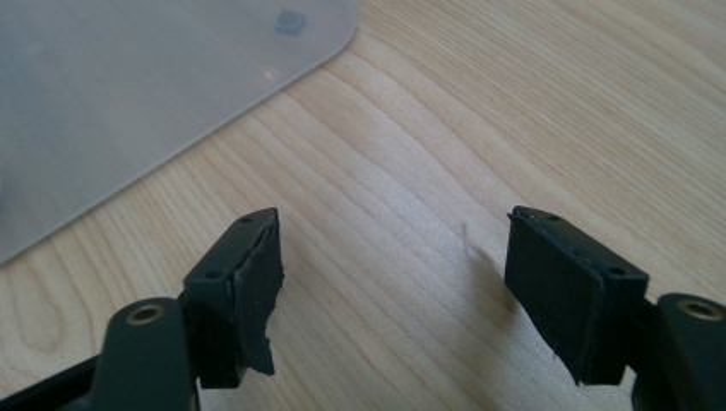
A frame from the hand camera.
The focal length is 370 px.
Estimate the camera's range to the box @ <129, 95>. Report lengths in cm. The depth is 13.3 centimeters.
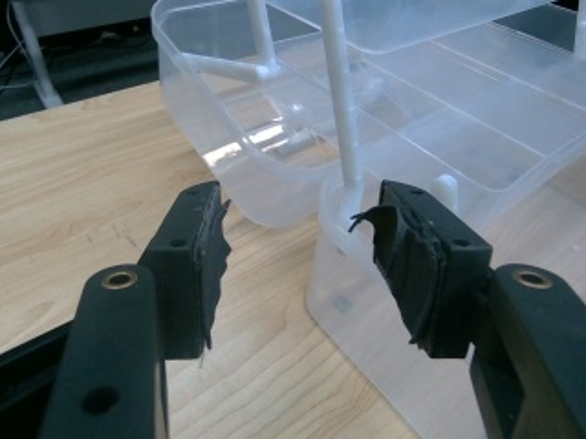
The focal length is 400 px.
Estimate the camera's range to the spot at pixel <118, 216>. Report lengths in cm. The depth is 32.5 centimeters.
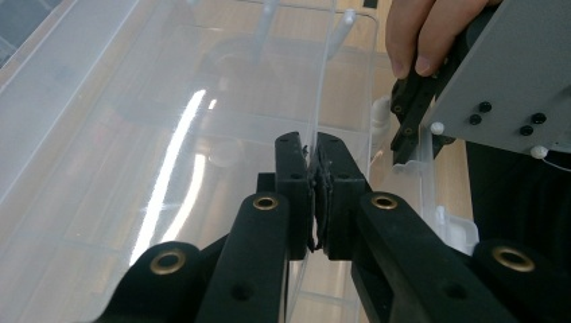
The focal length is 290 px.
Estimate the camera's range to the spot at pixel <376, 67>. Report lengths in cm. The depth is 36.6 centimeters.
